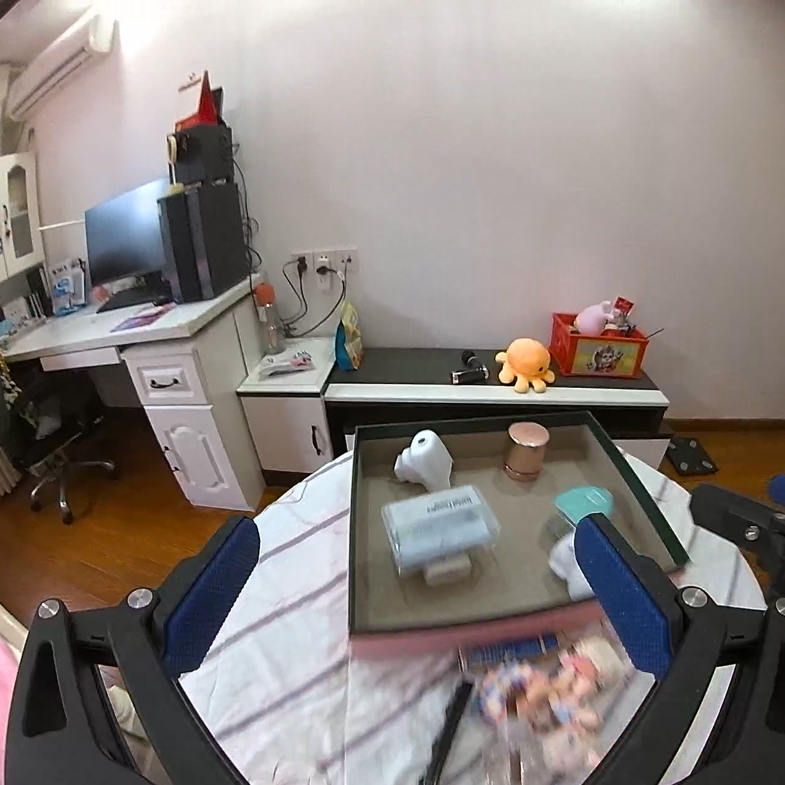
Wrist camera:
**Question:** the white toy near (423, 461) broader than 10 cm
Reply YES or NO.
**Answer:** NO

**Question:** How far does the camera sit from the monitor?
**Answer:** Depth: 103.9 cm.

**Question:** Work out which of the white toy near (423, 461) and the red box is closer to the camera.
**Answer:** I'd say the white toy.

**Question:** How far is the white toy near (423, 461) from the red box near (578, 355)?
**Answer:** That's roughly 103.7 cm.

